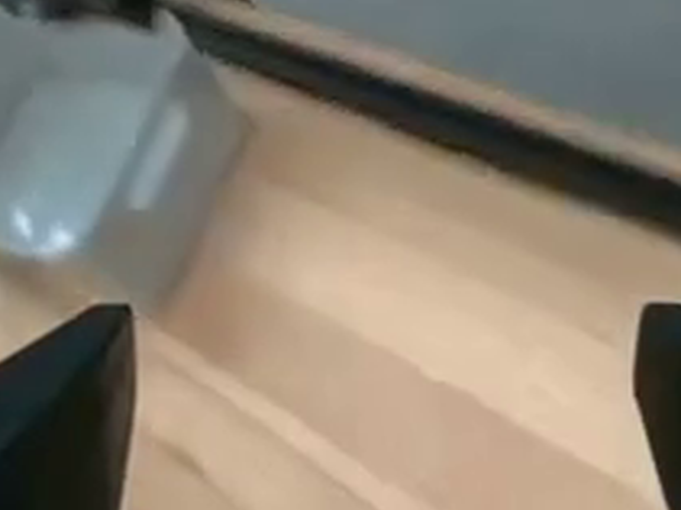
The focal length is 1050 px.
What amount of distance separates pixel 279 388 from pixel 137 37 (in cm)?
21.4

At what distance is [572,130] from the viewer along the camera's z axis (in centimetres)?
47.2

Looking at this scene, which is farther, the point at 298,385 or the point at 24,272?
the point at 24,272

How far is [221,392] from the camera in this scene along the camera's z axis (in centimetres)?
50.6

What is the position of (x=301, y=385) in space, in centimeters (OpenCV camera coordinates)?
(-1.8, 5.9, 48.9)

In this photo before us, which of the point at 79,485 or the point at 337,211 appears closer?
the point at 79,485

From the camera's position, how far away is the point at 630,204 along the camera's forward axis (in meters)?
0.452

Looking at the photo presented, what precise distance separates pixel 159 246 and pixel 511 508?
0.215 metres

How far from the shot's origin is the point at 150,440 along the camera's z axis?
512 mm

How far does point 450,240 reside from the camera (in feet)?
1.598

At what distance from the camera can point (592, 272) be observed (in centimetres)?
45.1

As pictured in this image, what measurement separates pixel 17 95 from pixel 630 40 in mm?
1030

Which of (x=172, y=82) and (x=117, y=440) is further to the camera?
(x=172, y=82)

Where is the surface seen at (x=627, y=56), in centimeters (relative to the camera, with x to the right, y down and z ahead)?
(39.4, -27.5, 144.0)

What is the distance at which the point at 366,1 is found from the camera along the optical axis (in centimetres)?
169.8

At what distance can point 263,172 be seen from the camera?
1.808 feet

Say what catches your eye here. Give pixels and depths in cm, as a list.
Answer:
- grey tray [33, 150]: 63.0 cm

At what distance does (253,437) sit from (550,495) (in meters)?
0.140
